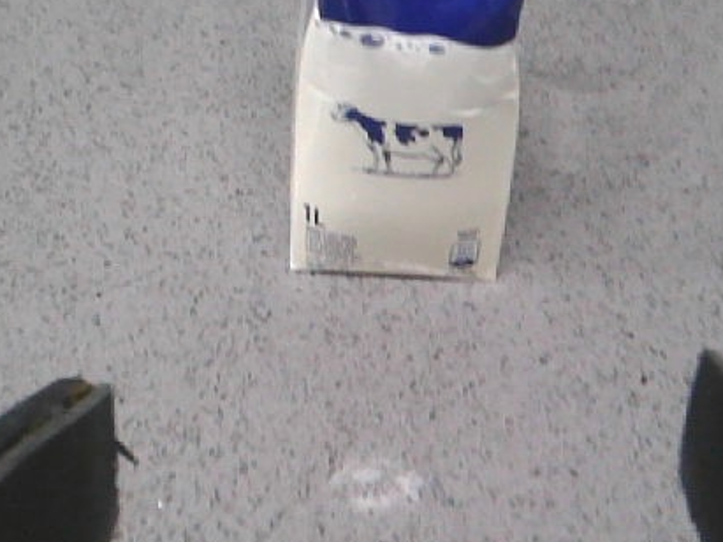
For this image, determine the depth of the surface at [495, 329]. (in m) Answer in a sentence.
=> Seen from the camera, the surface at [495, 329] lies at a depth of 0.297 m.
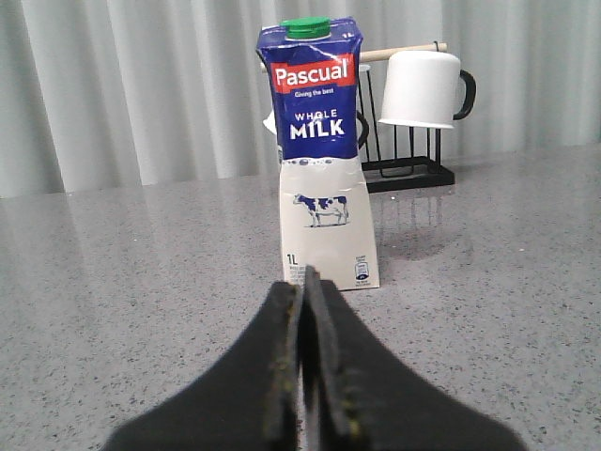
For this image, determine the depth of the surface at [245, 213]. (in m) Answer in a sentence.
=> Seen from the camera, the surface at [245, 213] lies at a depth of 0.586 m.
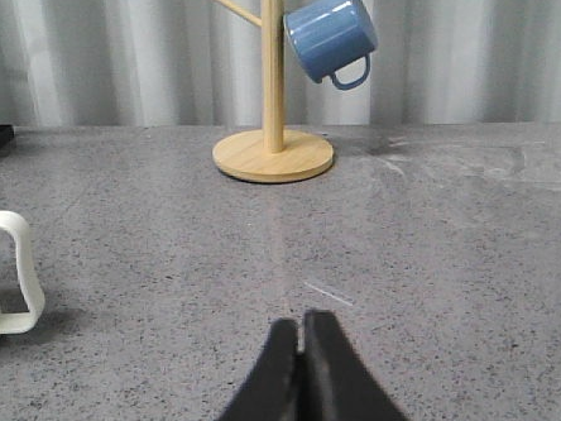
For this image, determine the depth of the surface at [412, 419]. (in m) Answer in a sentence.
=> Seen from the camera, the surface at [412, 419] lies at a depth of 0.317 m.
